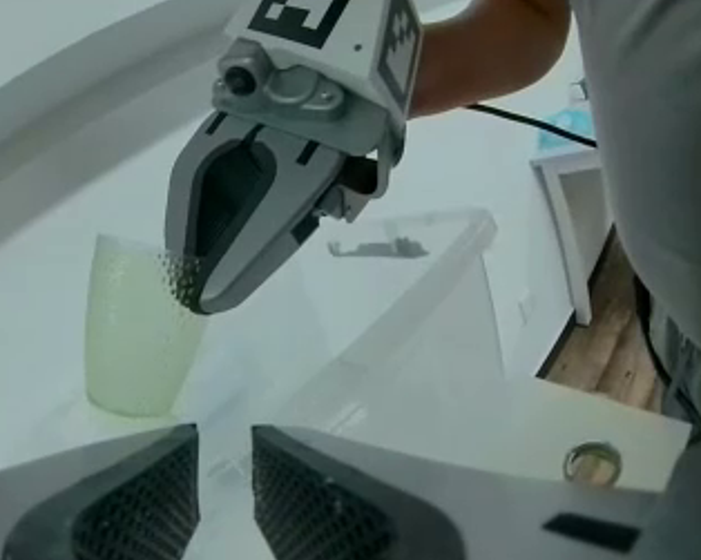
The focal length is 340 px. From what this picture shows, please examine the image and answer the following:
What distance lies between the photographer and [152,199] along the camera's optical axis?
490mm

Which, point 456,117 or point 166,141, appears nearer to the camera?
point 166,141

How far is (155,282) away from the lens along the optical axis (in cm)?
13.5

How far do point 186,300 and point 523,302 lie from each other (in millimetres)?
1159

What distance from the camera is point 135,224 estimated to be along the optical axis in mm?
476

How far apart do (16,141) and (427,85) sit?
0.60 metres

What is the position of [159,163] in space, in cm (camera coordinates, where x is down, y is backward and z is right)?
(-20.3, -49.0, -31.6)

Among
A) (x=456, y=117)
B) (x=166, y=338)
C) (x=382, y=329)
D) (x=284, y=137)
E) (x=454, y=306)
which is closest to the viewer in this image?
(x=166, y=338)

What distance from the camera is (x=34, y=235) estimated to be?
1.239 feet

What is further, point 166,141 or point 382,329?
point 166,141

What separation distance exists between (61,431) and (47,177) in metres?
0.47

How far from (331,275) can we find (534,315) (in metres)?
0.83

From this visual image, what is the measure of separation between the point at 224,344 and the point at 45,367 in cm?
32.5

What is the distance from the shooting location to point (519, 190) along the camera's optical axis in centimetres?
107.2

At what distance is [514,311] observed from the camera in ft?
3.56

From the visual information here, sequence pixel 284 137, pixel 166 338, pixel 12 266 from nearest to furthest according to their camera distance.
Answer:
pixel 166 338 < pixel 284 137 < pixel 12 266

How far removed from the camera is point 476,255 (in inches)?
11.82

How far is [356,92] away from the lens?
6.02 inches

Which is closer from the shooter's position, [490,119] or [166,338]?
[166,338]

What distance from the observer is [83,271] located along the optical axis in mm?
435

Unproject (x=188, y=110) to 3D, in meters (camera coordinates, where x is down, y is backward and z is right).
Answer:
(-0.309, -0.508, -0.271)

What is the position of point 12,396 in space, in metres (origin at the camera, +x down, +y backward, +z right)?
(0.224, -0.372, -0.555)

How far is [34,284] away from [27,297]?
0.088 feet
